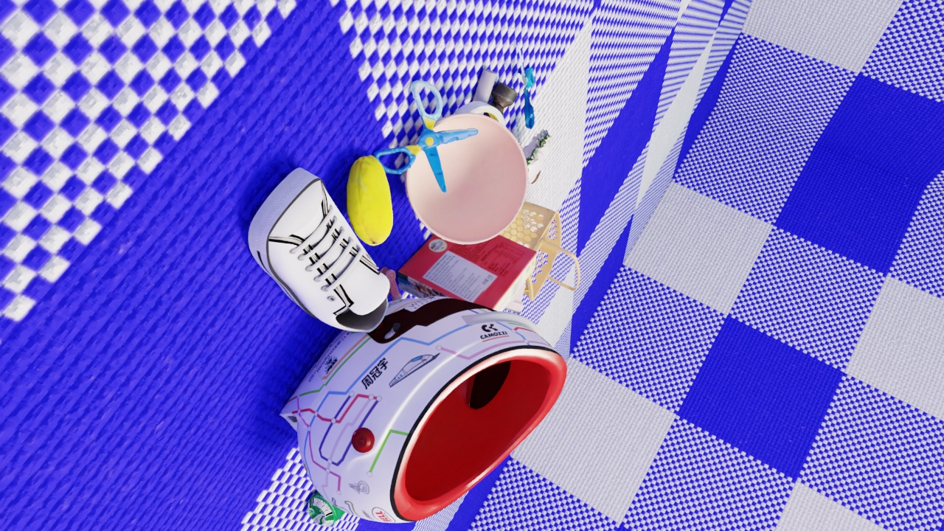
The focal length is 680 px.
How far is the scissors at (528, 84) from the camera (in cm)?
94.6
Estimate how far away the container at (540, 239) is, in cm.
122.4
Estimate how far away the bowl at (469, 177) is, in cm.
80.9
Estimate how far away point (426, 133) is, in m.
0.73
